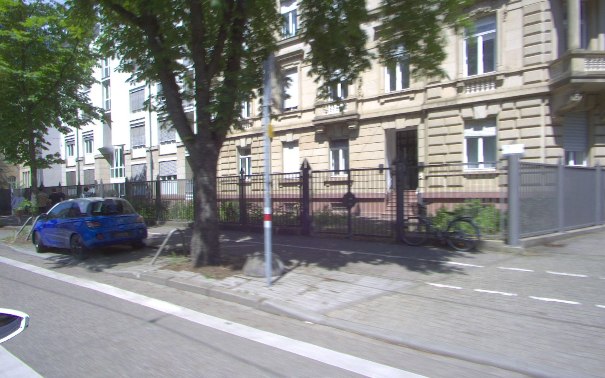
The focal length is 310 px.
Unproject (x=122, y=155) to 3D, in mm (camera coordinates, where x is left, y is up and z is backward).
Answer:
(17402, 3622, -29807)

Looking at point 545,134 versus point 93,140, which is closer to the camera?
point 545,134

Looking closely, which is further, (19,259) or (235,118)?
(19,259)

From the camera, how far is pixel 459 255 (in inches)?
266

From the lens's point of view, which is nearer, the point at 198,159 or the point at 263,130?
the point at 198,159

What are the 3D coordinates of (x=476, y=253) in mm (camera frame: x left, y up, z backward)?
(-3911, -1270, -6965)

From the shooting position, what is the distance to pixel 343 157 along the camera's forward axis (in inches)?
631

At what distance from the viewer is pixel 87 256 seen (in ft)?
25.4

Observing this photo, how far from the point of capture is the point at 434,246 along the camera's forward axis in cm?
766

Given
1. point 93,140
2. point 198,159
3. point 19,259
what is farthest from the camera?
point 93,140

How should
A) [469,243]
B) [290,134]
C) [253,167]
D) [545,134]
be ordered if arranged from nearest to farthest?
[469,243] < [545,134] < [290,134] < [253,167]

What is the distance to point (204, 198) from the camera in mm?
5996

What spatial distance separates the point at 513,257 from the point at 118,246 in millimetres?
10409

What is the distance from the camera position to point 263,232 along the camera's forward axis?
10.5m

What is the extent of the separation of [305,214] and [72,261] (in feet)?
20.0

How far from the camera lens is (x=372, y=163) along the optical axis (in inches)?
578

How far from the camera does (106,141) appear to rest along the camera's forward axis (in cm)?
2746

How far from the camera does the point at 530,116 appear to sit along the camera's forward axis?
1135 cm

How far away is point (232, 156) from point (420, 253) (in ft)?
48.0

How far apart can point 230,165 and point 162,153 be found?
24.8 ft

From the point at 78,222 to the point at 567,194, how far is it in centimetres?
1285

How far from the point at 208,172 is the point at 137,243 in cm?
439

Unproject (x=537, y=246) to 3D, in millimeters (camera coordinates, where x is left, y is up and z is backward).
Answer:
(-5513, -1174, -7271)
